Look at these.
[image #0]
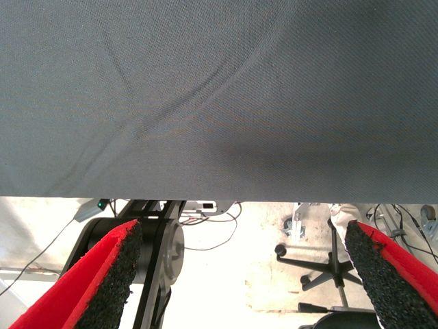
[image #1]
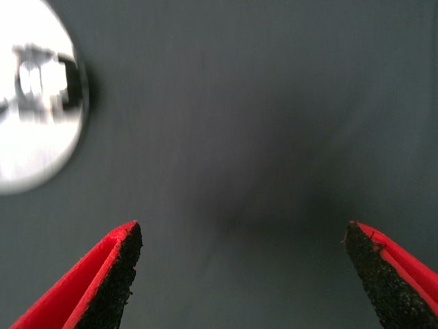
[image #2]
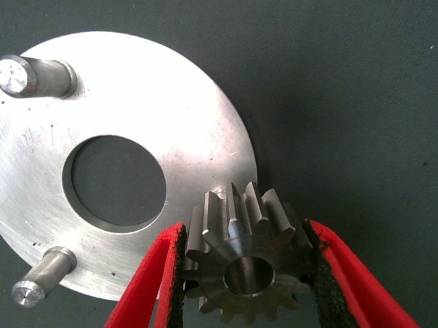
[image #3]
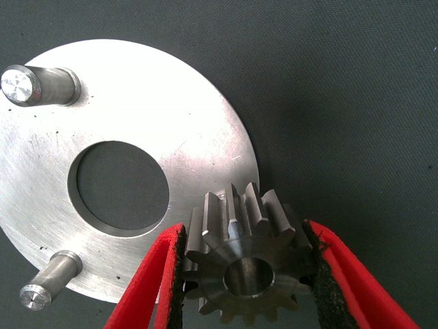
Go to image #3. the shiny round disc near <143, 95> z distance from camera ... 113 millimeters.
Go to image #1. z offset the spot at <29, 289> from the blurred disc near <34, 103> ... 45 millimeters.
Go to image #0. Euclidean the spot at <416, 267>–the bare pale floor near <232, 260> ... 1715 millimeters.
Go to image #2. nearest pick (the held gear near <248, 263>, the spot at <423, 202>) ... The held gear near <248, 263>.
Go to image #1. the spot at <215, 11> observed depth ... 159 millimeters.
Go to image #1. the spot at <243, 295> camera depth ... 211 millimeters.
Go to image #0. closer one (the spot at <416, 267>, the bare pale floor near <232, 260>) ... The spot at <416, 267>.
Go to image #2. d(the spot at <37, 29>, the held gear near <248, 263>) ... 130 millimeters.
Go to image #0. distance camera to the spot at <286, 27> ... 113 millimeters.
